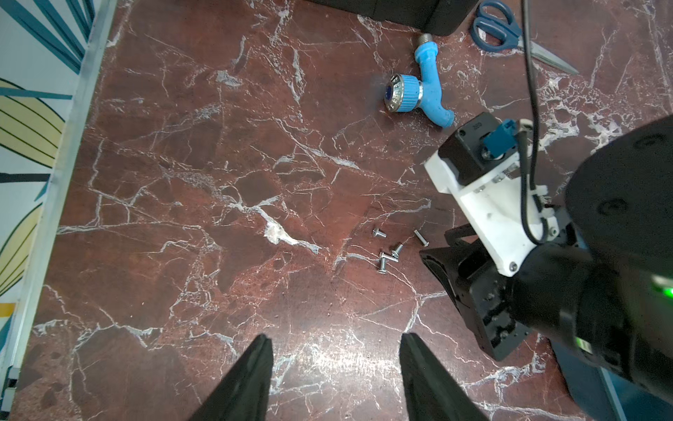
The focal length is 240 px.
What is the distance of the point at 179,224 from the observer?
0.260m

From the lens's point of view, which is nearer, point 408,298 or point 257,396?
point 257,396

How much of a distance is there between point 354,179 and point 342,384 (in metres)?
0.217

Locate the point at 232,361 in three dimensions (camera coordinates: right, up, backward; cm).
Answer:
(-11.1, -15.0, -25.0)

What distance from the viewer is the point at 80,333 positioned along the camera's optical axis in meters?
0.238

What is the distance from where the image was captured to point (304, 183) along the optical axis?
11.01 inches

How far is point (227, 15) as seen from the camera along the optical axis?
0.958 feet

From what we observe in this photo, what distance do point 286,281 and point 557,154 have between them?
1.281ft

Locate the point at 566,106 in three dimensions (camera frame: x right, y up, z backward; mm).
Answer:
(325, 137, -332)

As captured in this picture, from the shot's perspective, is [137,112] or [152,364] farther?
[137,112]

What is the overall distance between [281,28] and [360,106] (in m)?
0.136

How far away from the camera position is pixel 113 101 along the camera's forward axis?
0.874 ft

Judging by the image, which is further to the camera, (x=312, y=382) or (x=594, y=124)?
(x=594, y=124)

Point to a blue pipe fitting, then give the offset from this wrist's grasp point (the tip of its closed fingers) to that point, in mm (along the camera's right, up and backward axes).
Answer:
[418,94], offset (96, 176, -179)

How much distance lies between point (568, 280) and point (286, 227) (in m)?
0.234

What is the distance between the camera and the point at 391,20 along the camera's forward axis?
1.017ft

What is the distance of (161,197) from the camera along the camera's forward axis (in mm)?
261

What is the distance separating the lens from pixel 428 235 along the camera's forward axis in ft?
0.949
